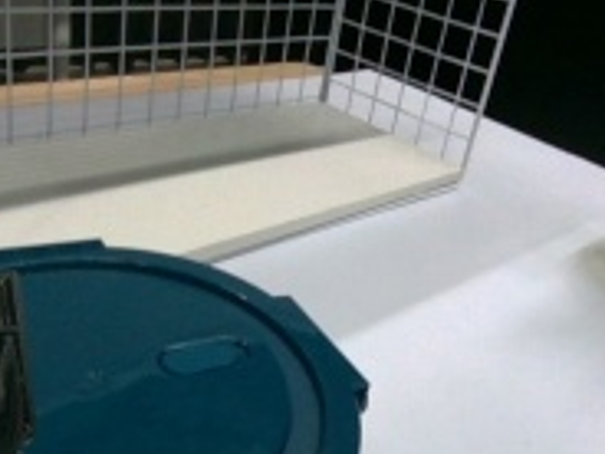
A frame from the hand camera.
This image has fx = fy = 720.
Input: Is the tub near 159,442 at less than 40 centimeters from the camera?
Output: yes
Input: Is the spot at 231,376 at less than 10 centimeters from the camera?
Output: no
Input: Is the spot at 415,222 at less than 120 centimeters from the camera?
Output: yes
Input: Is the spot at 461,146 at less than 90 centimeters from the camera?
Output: yes
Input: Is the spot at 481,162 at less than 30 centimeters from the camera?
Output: no
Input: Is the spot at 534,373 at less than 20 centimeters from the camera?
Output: no
